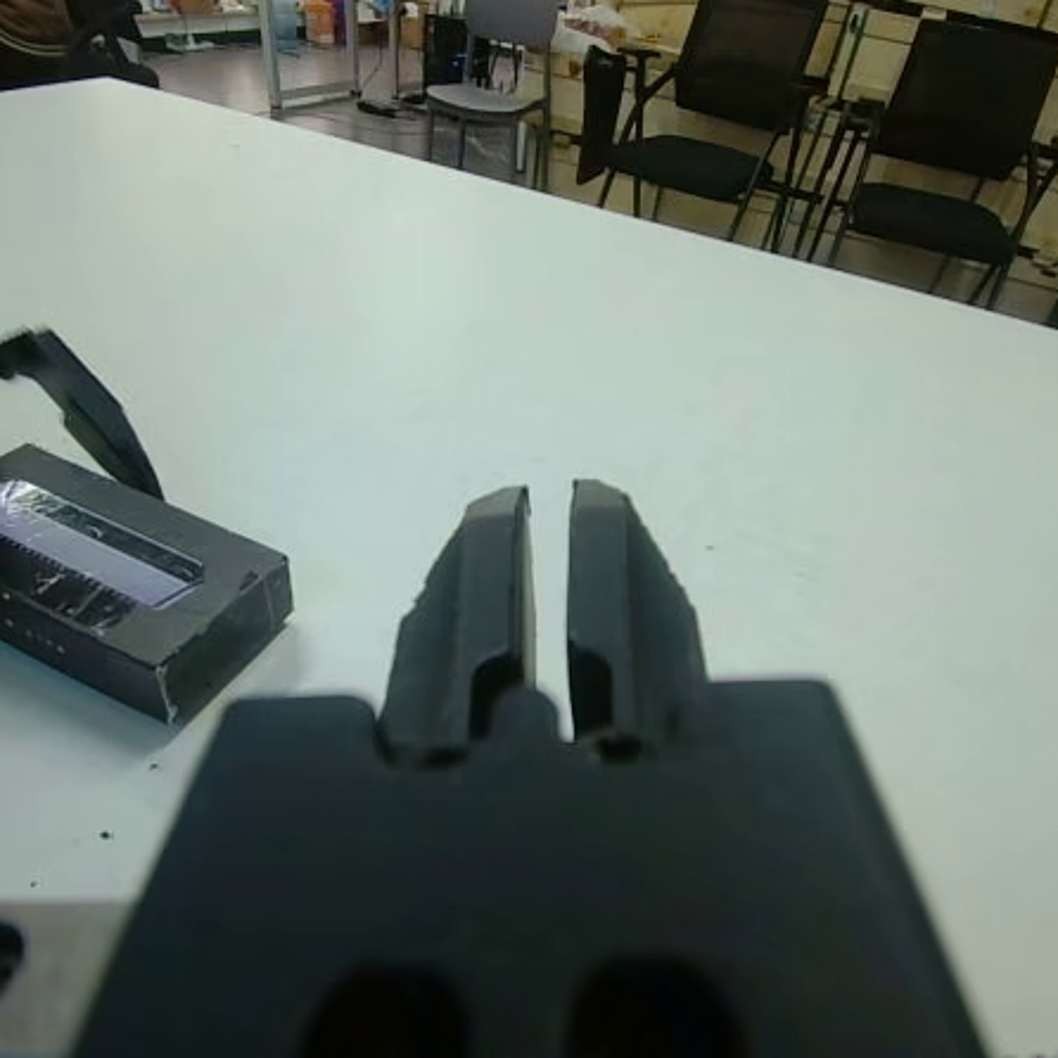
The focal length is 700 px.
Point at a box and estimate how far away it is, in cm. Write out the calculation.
Pixel: (105, 582)
Edges: (42, 659), (120, 484)
Span in the image = sqrt((120 - 42)**2 + (659 - 484)**2) = 192 px
Physical span ~ 6.4 cm
Depth = focal length * physical span / span in the image = 700 * 6.4 / 192 = 23.3 cm
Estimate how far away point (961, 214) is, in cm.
207.3
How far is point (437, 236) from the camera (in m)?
0.560
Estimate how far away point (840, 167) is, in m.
2.349
